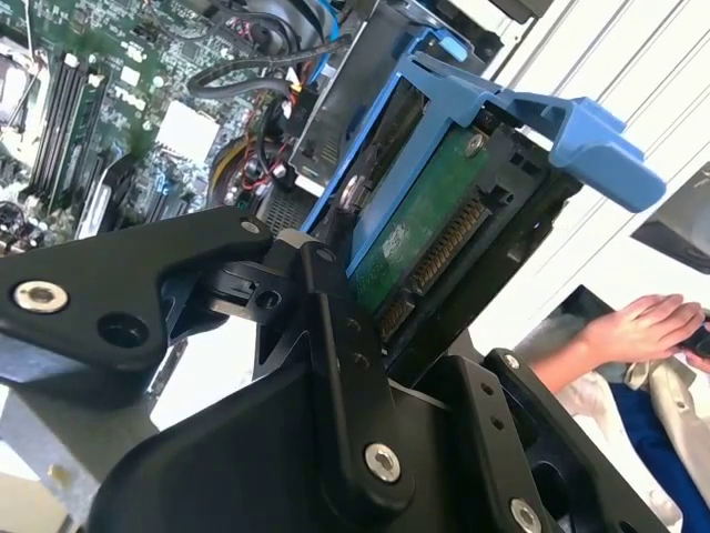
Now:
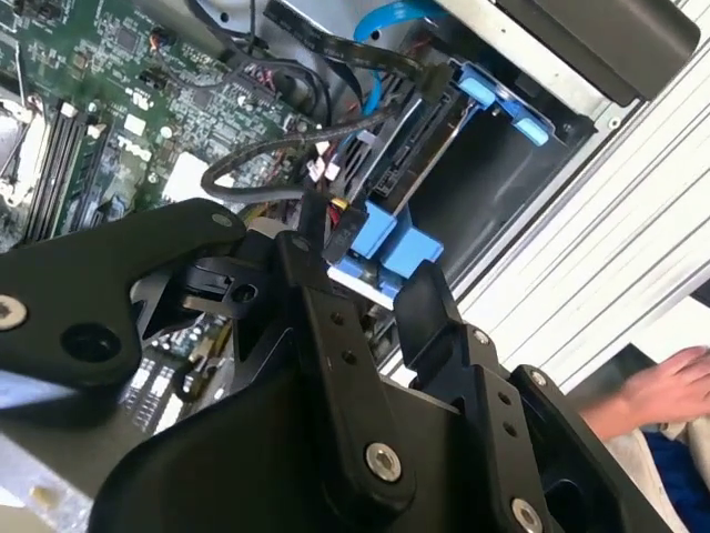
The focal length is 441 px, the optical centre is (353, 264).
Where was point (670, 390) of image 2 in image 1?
[628, 334]
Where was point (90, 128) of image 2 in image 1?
[91, 77]
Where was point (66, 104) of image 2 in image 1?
[69, 55]
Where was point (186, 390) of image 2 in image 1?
hidden
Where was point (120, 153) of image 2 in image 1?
[117, 103]
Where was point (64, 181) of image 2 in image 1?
[68, 129]
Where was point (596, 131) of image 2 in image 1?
[502, 45]
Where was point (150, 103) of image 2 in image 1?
[143, 56]
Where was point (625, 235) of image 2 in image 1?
hidden
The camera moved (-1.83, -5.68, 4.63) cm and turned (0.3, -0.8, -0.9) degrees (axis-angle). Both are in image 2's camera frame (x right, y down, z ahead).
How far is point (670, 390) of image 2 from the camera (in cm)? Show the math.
Match in image 1: (628, 334)
Lens distortion: small
Without the rotation = (628, 334) rotated by (-0.3, 0.8, 0.9) degrees = (636, 341)
Shift in y = 341 - 390 = -49 px
Pixels from centre = 341 - 264 = 77 px
Depth = (focal length * move down - pixels from centre * move ahead) / shift = (441 * (-5.68) - 77 * 4.63) / (-49) = (-2504.88 - 356.51) / (-49) = -2861.39 / (-49) = 58.4 cm
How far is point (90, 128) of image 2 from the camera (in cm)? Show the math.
Match in image 1: (91, 77)
Lens distortion: small
Without the rotation = (91, 77) rotated by (-0.3, 0.8, 0.9) degrees = (103, 77)
Shift in y = 77 - 128 = -51 px
Pixels from centre = 77 - 264 = -187 px
Depth = (focal length * move down - pixels from centre * move ahead) / shift = (441 * (-5.68) - (-187) * 4.63) / (-51) = (-2504.88 - (-865.81)) / (-51) = -1639.07 / (-51) = 32.1 cm
